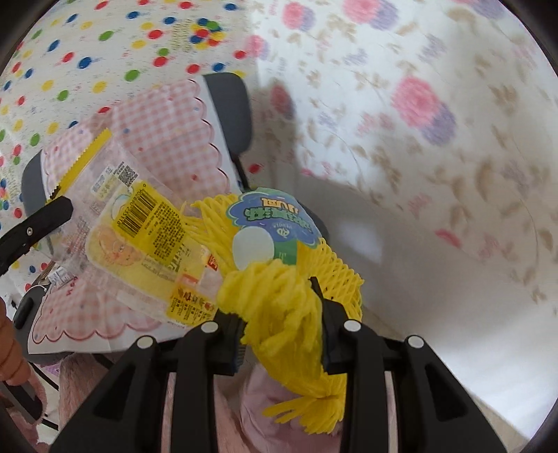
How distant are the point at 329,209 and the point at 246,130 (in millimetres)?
367

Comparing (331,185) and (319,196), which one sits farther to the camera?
(319,196)

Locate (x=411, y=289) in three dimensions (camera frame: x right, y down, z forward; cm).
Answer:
(37.3, 15.3, 50.6)

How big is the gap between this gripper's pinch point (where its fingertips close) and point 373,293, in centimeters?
64.3

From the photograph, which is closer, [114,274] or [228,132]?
[114,274]

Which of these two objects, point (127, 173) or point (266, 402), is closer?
point (127, 173)

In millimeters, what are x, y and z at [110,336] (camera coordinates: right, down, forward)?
(-254, 153, 222)

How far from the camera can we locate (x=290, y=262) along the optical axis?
111mm

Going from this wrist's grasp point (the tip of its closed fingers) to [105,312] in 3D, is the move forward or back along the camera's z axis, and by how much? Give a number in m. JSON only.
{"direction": "forward", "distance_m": 0.110}

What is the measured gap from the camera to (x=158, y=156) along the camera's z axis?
46.3 centimetres

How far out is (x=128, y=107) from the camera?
392 millimetres

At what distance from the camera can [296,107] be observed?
2.007ft

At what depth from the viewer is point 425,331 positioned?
49.2 centimetres

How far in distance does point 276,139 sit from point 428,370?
0.853 meters

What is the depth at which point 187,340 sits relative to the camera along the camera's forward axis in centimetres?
6.8

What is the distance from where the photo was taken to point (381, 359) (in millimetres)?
56

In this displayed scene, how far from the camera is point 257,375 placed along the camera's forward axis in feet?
1.100

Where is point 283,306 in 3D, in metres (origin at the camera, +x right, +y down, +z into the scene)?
(0.002, 0.029, 0.083)

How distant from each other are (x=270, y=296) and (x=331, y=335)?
3.0cm

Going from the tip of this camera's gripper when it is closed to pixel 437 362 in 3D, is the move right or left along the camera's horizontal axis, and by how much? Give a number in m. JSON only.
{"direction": "right", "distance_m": 0.055}

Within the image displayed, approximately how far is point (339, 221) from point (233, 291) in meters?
0.639

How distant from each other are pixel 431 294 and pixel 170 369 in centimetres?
59.4

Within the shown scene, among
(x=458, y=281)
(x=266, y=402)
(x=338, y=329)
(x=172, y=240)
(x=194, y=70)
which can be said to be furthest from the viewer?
(x=194, y=70)

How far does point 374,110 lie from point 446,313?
53.9 cm

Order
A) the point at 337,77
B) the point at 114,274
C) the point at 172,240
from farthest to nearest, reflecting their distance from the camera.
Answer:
the point at 337,77 > the point at 172,240 > the point at 114,274

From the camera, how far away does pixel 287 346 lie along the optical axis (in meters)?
0.078

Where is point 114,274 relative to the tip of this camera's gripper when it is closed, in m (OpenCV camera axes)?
(-0.129, -0.006, 0.000)
